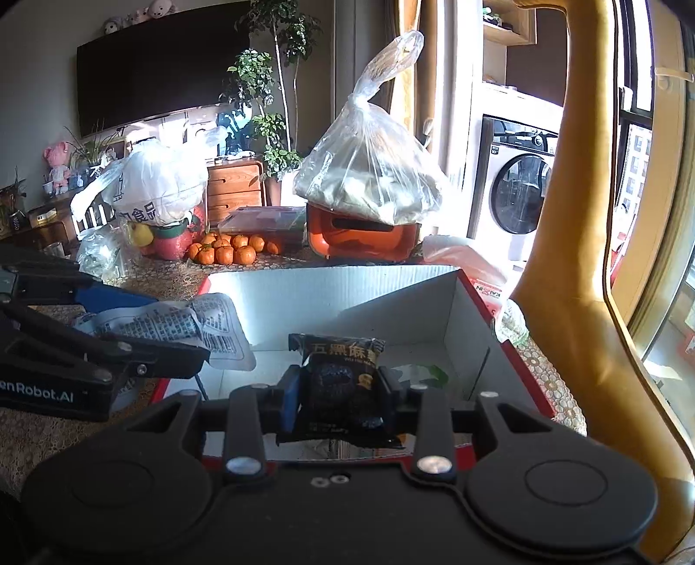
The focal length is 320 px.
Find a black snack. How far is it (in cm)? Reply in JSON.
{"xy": [341, 365], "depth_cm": 12.9}
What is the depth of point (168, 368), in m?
0.132
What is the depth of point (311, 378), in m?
0.127
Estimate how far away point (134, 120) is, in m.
1.462
